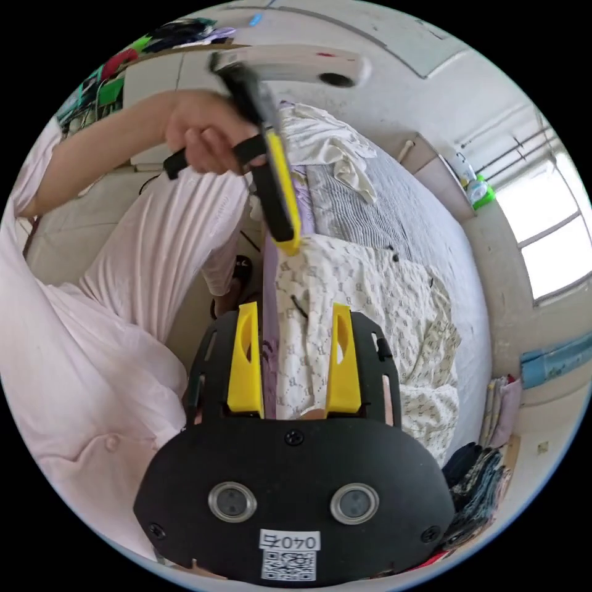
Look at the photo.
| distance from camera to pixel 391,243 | 36.9 cm |
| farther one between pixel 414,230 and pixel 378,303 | pixel 414,230 |
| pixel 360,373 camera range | 7.0 cm |
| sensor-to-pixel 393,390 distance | 6.3 cm |
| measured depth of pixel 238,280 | 63.7 cm |
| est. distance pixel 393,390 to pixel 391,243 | 40.3 cm |
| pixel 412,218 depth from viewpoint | 50.9 cm |
